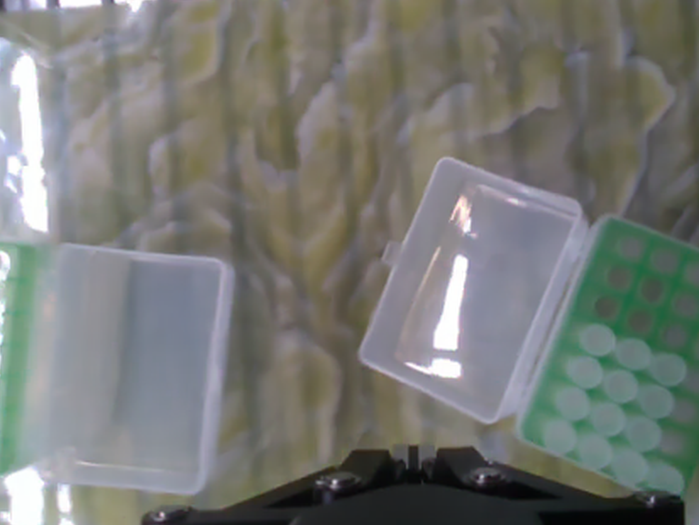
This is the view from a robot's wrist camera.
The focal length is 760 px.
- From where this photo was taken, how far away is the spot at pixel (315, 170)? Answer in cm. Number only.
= 53.5
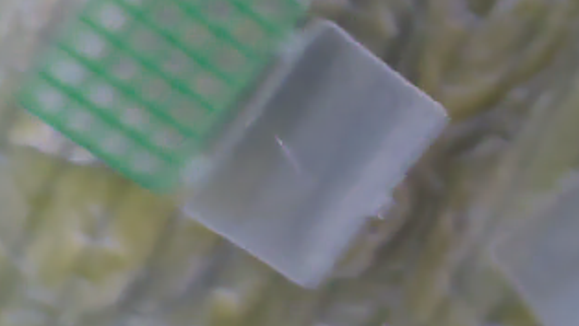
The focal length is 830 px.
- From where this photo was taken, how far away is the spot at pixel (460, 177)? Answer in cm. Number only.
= 57.1
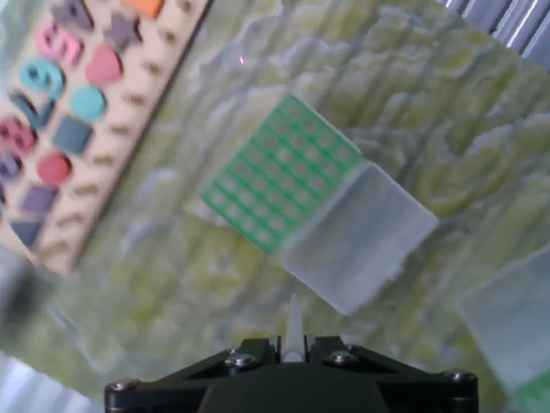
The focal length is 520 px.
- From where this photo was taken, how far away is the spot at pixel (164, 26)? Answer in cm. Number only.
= 55.0
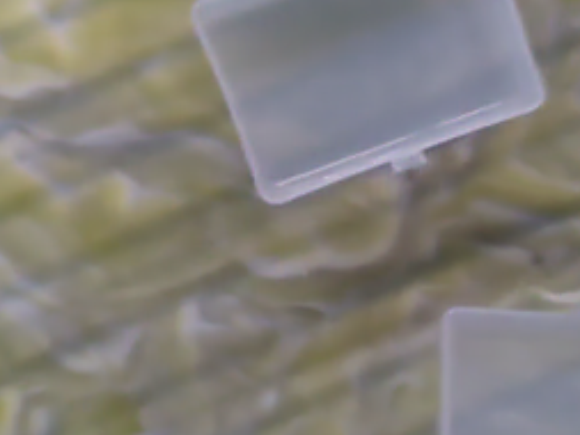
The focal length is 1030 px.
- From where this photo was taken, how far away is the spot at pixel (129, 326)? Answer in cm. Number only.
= 55.6
